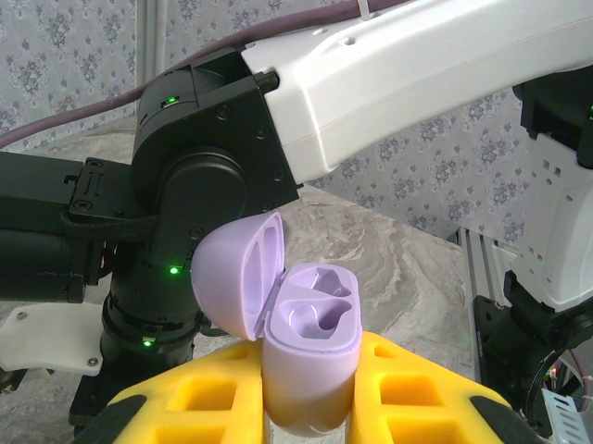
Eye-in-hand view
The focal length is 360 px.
**Question:** Say which is nearer to the lens: the spot at (32, 342) or the spot at (522, 259).
**Answer:** The spot at (32, 342).

**Question:** I want the depth gap: how far behind the spot at (430, 363) is the spot at (62, 82) (inches)?
**Answer:** Approx. 21.2 inches.

**Question:** At what distance from the camera does the spot at (498, 253) appear (inches)?
**Answer:** Approx. 26.9 inches.

**Question:** Camera distance of the spot at (307, 96) (inches)?
**Answer:** Approx. 5.9 inches.

**Question:** What's the camera depth reading for the spot at (182, 70) (inches)?
**Answer:** Approx. 7.0 inches.

**Question:** Estimate the true distance between the spot at (32, 342) and the spot at (182, 70). (Unit: inches)
**Answer:** Approx. 7.4 inches.

**Question:** I'd like to know the distance between the spot at (307, 96) and the spot at (62, 82). (Unit: inches)
**Answer:** Approx. 25.3 inches.

